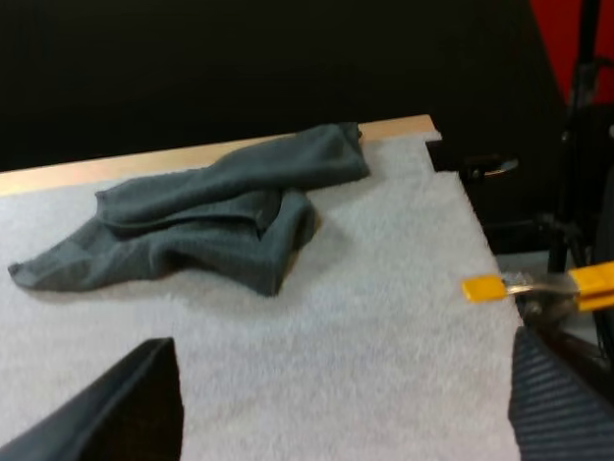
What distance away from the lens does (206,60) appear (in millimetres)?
1170

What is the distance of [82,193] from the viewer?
2.250ft

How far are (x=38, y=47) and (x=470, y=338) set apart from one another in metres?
1.050

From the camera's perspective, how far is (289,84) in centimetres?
117.8

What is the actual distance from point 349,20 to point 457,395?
0.867m

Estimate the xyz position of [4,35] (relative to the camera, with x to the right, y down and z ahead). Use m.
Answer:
(-0.579, -0.372, 1.168)

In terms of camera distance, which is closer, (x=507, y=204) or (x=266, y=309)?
(x=266, y=309)

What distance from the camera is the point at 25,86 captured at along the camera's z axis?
1207 mm

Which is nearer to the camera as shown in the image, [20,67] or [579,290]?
[579,290]

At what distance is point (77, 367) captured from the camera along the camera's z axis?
19.54 inches

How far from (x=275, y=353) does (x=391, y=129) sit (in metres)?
0.336

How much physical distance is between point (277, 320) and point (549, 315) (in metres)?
0.236

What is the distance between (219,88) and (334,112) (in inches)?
9.09

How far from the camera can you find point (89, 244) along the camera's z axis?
595 mm

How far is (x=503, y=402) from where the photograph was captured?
42.2cm

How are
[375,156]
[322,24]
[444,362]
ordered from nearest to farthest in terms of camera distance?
[444,362], [375,156], [322,24]

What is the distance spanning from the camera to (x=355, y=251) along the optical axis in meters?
0.562

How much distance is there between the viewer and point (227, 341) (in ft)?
1.633

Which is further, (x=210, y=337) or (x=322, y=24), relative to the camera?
(x=322, y=24)

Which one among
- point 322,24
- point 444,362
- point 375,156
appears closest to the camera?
point 444,362

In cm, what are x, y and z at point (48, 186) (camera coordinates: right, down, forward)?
(-30.0, -5.1, 70.6)

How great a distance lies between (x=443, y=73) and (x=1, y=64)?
2.821 ft

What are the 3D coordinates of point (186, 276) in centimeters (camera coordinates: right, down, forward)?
(-11.3, 4.3, 56.0)
